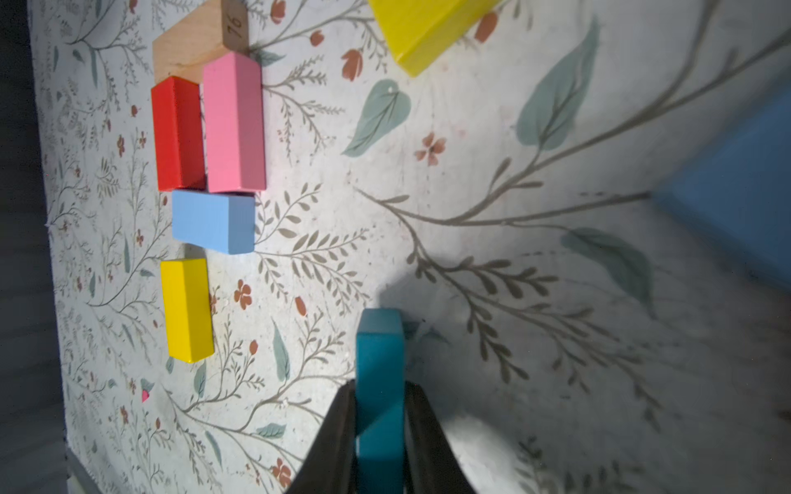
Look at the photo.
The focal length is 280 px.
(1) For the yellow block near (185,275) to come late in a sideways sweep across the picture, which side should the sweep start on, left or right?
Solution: Right.
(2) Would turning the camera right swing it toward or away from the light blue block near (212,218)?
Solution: Away from.
